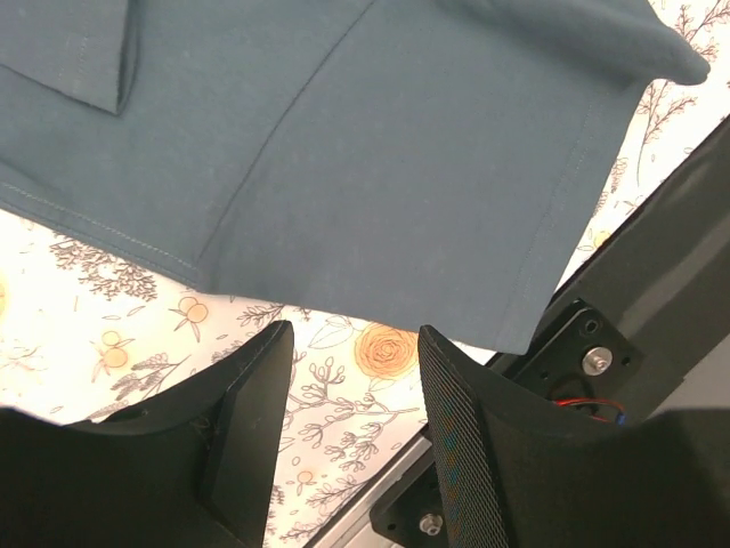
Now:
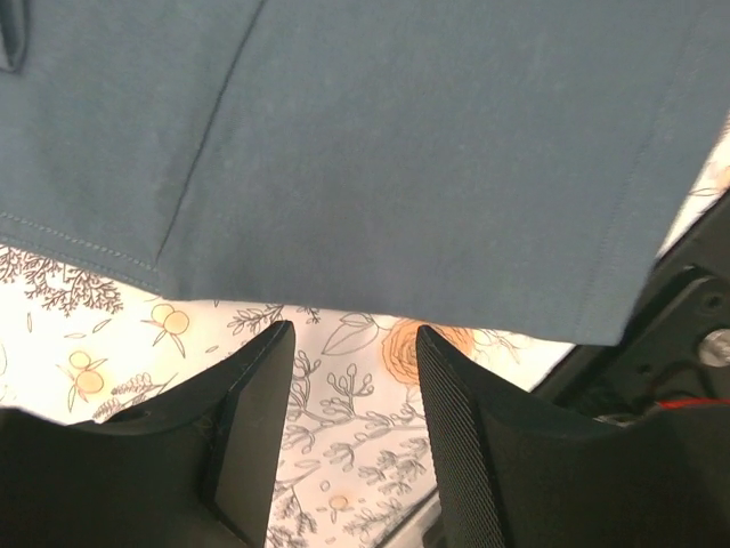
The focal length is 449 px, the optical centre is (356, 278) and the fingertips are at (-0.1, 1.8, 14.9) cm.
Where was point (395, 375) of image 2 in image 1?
[362, 368]
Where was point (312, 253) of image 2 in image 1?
[312, 267]
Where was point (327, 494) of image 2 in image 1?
[297, 469]
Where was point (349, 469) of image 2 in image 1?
[317, 447]
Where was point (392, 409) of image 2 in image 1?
[357, 396]
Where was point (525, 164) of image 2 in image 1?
[467, 218]
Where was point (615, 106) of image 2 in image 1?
[528, 184]
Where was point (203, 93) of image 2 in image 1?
[251, 144]
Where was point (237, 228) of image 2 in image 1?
[259, 243]
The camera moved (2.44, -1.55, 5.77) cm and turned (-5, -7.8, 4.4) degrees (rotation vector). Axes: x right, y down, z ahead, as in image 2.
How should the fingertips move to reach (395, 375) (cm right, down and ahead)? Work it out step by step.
Same point in image 1: (362, 368)
Lens distortion: small
Corrected for the turn = (362, 368) rotated by (5, 7.8, -4.4) degrees = (429, 326)
Shift in y = 326 - 375 = -49 px
Pixels from centre = 326 - 278 = 48 px
Depth = (focal length · move down - pixels from centre · move ahead) / shift = (449 · (-1.55) - 48 · 5.77) / (-49) = (-695.95 - 276.96) / (-49) = -972.91 / (-49) = 19.9 cm
Right of the camera = (x - centre x) · depth / focal length = (395 - 356) · 19.9 / 449 = 1.7 cm
Down from the camera = (y - centre y) · depth / focal length = (375 - 278) · 19.9 / 449 = 4.3 cm
Offset = (right, down, depth) - fingertips = (1.7, 4.3, 19.9) - (-0.1, 1.8, 14.9) = (1.8, 2.5, 5.0) cm
Between the fingers? no
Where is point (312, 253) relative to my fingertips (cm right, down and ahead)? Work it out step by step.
Same point in image 1: (312, 267)
Lens distortion: small
Corrected for the turn = (312, 267) rotated by (5, 7.8, -4.4) degrees = (371, 229)
Shift in x = 371 - 312 = 59 px
Pixels from centre = 371 - 356 = 15 px
Depth = (focal length · move right - pixels from centre · move ahead) / shift = (449 · 2.44 - 15 · 5.77) / 59 = (1095.56 - 86.55) / 59 = 1009.01 / 59 = 17.1 cm
Right of the camera = (x - centre x) · depth / focal length = (312 - 356) · 17.1 / 449 = -1.7 cm
Down from the camera = (y - centre y) · depth / focal length = (253 - 278) · 17.1 / 449 = -1.0 cm
Offset = (right, down, depth) - fingertips = (-1.7, -1.0, 17.1) - (-0.1, 1.8, 14.9) = (-1.6, -2.8, 2.2) cm
Between the fingers? no
